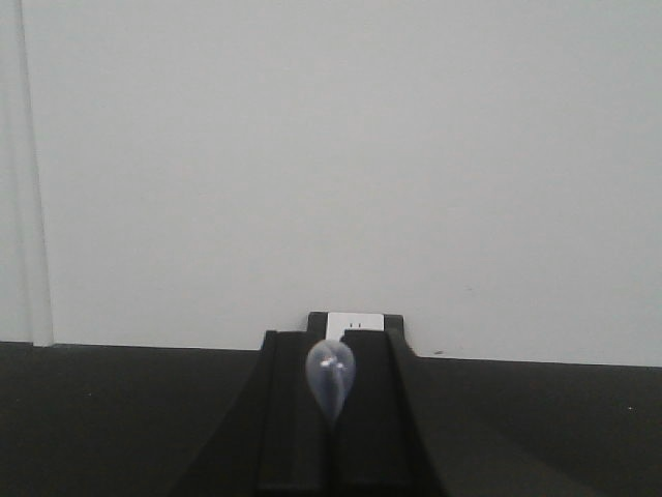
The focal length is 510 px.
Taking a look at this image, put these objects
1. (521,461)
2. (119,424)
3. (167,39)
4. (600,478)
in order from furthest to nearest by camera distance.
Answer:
(167,39)
(119,424)
(600,478)
(521,461)

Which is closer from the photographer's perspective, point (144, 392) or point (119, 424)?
point (119, 424)

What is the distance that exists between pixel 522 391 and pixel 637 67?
0.480m

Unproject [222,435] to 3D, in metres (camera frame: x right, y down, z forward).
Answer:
(-0.017, 0.033, 0.084)

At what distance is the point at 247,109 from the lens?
761mm

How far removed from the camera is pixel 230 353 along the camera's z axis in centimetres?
82.3

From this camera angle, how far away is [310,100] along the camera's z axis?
75.4 centimetres

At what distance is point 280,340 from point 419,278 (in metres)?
0.693

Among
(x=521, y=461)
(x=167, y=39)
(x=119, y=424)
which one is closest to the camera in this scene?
(x=521, y=461)

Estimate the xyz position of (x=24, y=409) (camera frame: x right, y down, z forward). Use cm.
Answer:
(-38.8, 22.4, 65.4)

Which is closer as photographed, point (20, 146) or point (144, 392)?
point (144, 392)

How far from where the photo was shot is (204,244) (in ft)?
2.626

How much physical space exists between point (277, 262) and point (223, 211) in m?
0.115

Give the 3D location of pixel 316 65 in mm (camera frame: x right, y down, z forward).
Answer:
(-20, -245, 745)

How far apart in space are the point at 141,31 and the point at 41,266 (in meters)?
0.395

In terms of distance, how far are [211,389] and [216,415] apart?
0.068 meters

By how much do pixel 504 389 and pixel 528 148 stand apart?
345 mm

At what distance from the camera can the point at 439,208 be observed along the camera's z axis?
767mm

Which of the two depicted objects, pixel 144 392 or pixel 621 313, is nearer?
pixel 144 392

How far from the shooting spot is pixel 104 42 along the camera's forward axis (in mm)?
759

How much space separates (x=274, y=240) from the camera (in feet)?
2.598

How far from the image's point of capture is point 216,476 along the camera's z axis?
0.072m

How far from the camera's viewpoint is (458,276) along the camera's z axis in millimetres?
784
